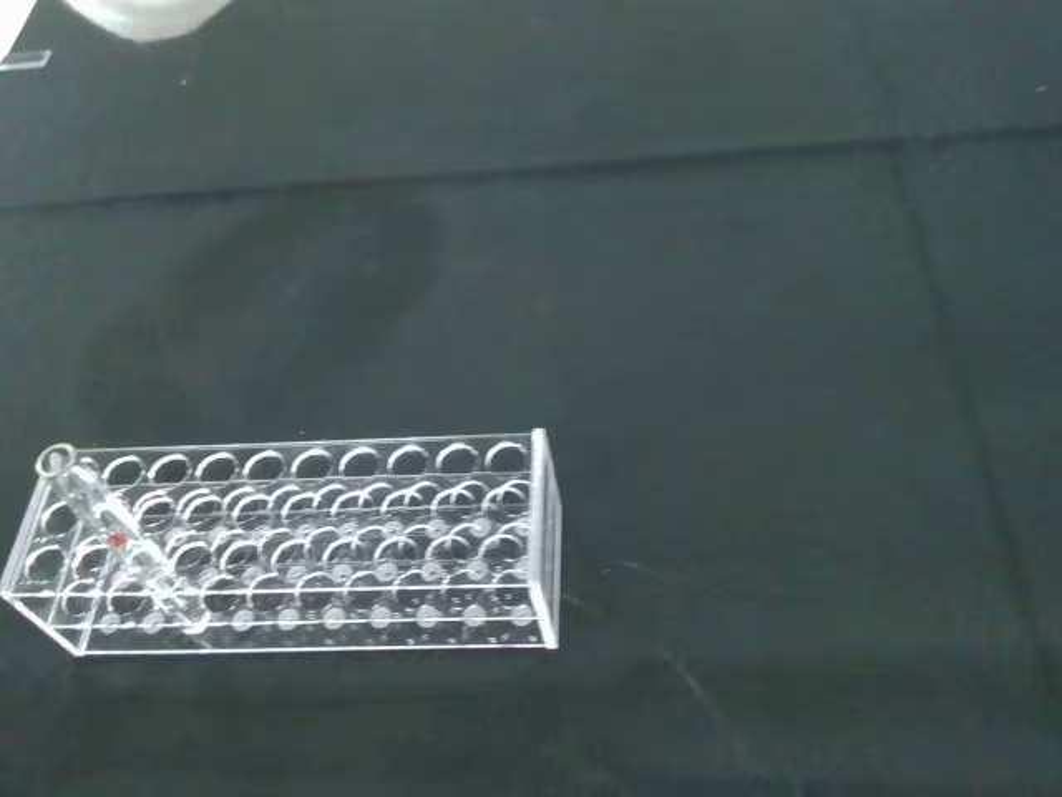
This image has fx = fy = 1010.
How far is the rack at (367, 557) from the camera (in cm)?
48.6
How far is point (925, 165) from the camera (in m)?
0.67
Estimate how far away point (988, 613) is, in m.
0.48
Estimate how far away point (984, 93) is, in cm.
70.0
